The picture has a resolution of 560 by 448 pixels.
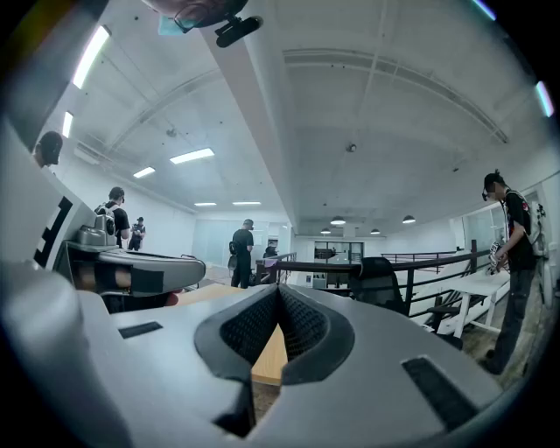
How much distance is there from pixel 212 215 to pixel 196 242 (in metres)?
1.691

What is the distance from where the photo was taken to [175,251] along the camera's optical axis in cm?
539.7

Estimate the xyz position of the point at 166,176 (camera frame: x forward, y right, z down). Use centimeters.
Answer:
(407.7, -446.1, -174.6)

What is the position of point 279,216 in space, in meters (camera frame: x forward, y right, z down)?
(6.245, -0.047, -0.203)

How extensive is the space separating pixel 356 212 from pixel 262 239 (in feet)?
15.293

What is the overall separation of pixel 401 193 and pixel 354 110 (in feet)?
12.749

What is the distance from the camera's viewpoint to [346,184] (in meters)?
3.955

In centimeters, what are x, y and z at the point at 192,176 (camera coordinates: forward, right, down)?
(422.6, -328.2, -165.3)

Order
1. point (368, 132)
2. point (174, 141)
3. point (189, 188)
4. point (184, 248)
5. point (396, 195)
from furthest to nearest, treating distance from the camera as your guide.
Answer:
1. point (184, 248)
2. point (189, 188)
3. point (396, 195)
4. point (174, 141)
5. point (368, 132)

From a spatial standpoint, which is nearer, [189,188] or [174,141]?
[174,141]

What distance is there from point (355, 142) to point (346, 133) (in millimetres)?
345

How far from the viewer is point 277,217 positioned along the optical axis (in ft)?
20.498

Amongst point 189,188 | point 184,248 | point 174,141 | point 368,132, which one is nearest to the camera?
point 368,132

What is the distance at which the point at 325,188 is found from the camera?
14.158ft

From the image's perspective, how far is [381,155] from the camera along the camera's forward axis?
2587 mm

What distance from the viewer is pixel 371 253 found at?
6482 millimetres

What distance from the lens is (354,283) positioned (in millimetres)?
931

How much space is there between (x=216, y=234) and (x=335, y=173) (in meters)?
5.883

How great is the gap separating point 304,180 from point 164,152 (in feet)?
14.897

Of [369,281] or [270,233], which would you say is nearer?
[369,281]

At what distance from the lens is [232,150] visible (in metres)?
3.253

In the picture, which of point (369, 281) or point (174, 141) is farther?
point (174, 141)

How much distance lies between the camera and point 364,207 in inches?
207.84
